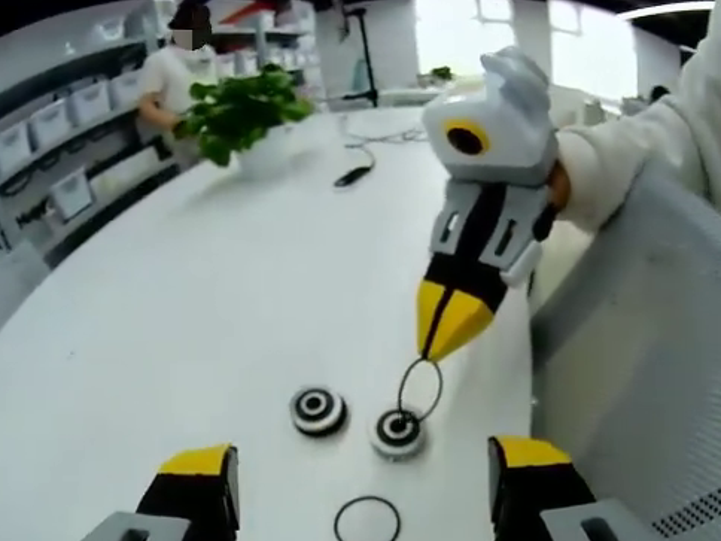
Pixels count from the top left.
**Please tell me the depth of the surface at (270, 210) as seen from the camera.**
0.589 m

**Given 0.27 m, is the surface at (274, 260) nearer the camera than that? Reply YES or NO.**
NO

